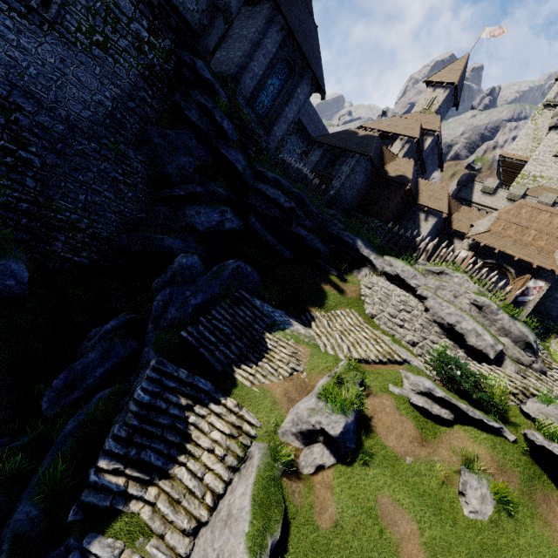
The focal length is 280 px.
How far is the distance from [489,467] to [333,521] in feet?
16.5

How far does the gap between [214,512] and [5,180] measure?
15.0 meters

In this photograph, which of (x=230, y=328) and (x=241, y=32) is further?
(x=241, y=32)

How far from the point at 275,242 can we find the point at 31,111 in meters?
12.8

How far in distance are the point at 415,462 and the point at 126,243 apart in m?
16.7

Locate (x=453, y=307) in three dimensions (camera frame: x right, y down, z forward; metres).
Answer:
(9.62, 1.56, 15.35)

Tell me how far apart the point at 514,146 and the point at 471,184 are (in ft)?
46.1

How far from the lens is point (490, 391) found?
32.6 ft

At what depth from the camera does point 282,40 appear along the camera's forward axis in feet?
56.6

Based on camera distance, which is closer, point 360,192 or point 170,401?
point 170,401

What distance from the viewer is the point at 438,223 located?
26.0 meters

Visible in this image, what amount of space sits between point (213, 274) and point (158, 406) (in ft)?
22.0

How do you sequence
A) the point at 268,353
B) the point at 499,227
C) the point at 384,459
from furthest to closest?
1. the point at 499,227
2. the point at 268,353
3. the point at 384,459

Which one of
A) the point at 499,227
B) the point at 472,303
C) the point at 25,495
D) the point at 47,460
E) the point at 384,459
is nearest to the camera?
the point at 25,495

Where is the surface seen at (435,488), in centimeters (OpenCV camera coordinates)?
(458, 613, 816)

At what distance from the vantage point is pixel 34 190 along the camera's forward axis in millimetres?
12688

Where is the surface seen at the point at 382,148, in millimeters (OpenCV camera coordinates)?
(9860, -12439, 26625)

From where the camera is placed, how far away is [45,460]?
7.20 m

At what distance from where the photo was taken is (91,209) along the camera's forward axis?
14477mm

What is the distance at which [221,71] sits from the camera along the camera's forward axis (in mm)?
16875

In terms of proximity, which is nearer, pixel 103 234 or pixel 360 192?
pixel 103 234

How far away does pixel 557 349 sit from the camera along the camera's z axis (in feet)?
60.4

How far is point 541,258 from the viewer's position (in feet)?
66.0
